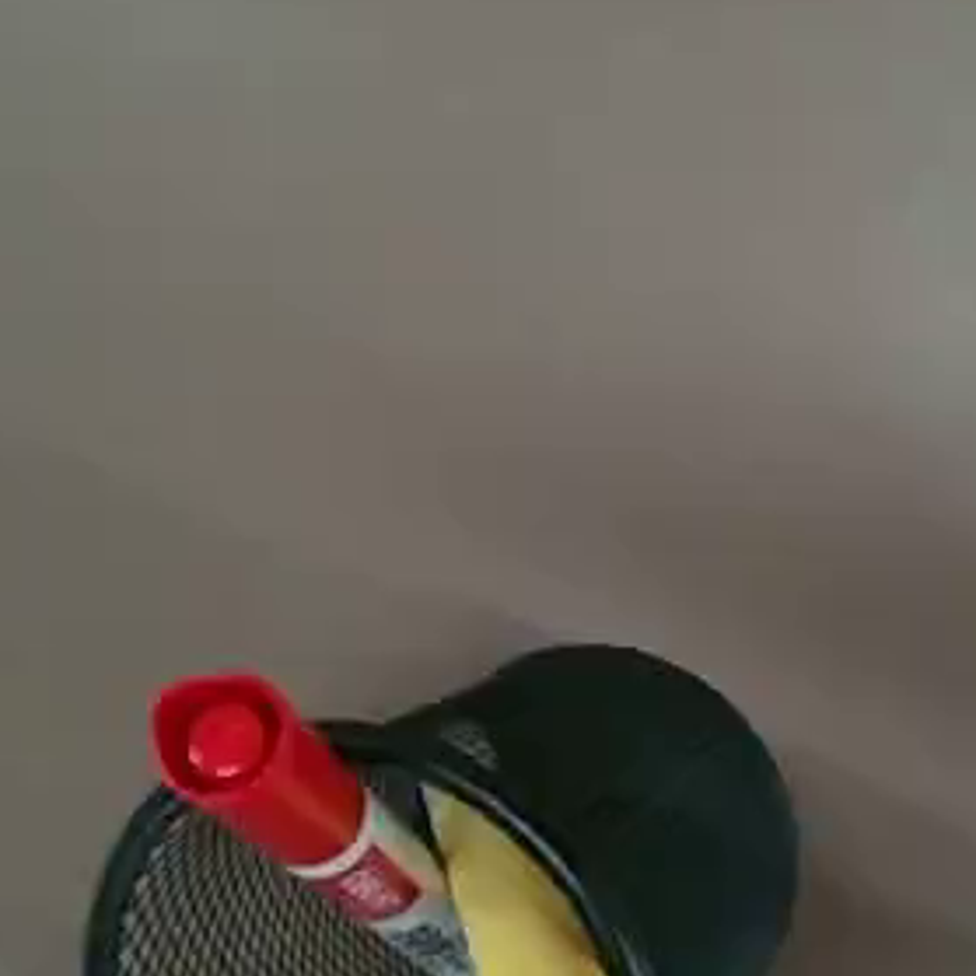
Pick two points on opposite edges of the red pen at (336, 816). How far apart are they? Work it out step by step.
True span ≈ 1.4 cm
Edge pixels: (295, 874), (363, 780)
Span in the image = √((363 − 295)² + (874 − 780)²) = 116 px
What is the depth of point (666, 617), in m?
0.263
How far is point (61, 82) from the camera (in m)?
0.283
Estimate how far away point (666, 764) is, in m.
0.228
